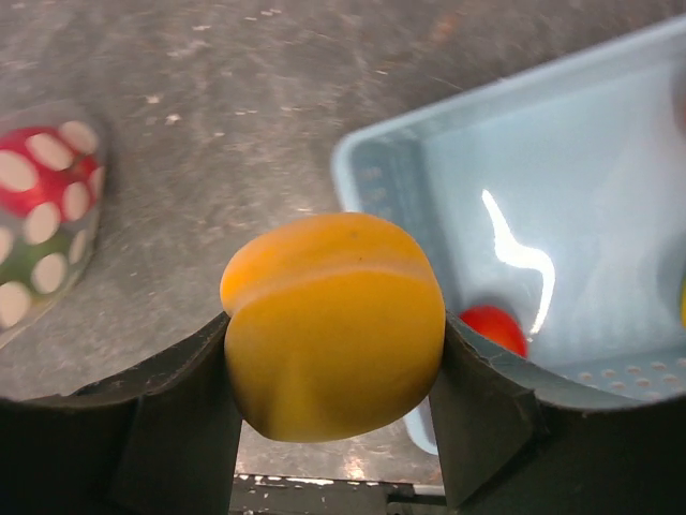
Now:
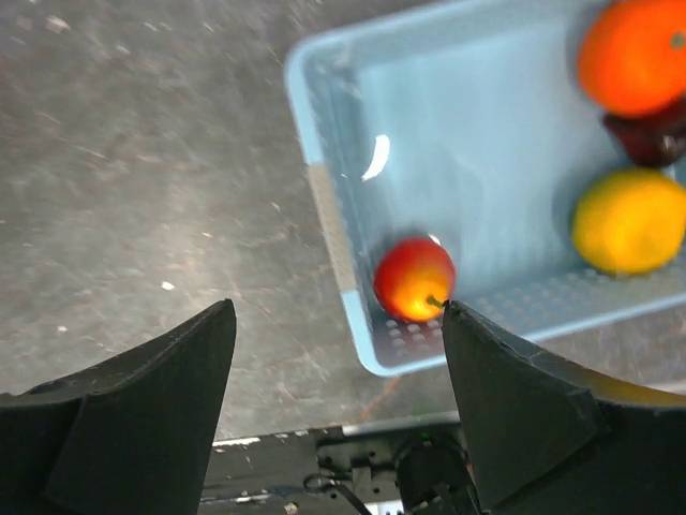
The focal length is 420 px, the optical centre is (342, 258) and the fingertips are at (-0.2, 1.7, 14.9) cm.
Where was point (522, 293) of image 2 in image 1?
[612, 375]
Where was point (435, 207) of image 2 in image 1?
[510, 277]
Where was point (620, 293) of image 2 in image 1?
out of view
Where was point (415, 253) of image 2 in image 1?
[481, 320]
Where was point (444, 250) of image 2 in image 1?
[515, 319]
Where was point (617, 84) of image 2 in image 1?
out of view
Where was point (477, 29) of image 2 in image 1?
[556, 89]
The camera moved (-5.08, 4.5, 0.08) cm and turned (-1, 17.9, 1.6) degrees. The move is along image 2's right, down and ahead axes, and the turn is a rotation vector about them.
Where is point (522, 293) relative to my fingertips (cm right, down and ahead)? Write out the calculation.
Match in image 1: (612, 375)
Lens distortion: small
Corrected for the turn = (612, 375) rotated by (1, -17.9, -1.6) degrees = (455, 348)
Disparity in x = 455 - 522 = -67 px
Pixels from centre = 455 - 342 = 113 px
Depth = (focal length · move right - pixels from centre · move ahead) / disparity = (420 · (-5.08) - 113 · 0.08) / (-67) = (-2133.6 - 9.04) / (-67) = -2142.64 / (-67) = 32.0 cm
Right of the camera = (x - centre x) · depth / focal length = (522 - 342) · 32.0 / 420 = 13.7 cm
Down from the camera = (y - centre y) · depth / focal length = (293 - 258) · 32.0 / 420 = 2.7 cm
From the fingertips = (right, down, depth) - fingertips = (13.7, 2.7, 32.0) - (-0.2, 1.7, 14.9) = (13.9, 1.0, 17.1) cm
Would closing now pinch that exact spot? no
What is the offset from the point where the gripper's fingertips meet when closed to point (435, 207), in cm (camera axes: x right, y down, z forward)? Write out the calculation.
Match in image 1: (510, 277)
Lens distortion: small
Corrected for the turn = (510, 277) rotated by (1, -17.9, -1.6) degrees = (371, 266)
Disparity in x = 371 - 435 = -64 px
Pixels from centre = 371 - 342 = 29 px
Depth = (focal length · move right - pixels from centre · move ahead) / disparity = (420 · (-5.08) - 29 · 0.08) / (-64) = (-2133.6 - 2.32) / (-64) = -2135.92 / (-64) = 33.4 cm
Right of the camera = (x - centre x) · depth / focal length = (435 - 342) · 33.4 / 420 = 7.4 cm
Down from the camera = (y - centre y) · depth / focal length = (207 - 258) · 33.4 / 420 = -4.1 cm
From the fingertips = (right, down, depth) - fingertips = (7.4, -4.1, 33.4) - (-0.2, 1.7, 14.9) = (7.6, -5.8, 18.5) cm
Would closing now pinch that exact spot? no
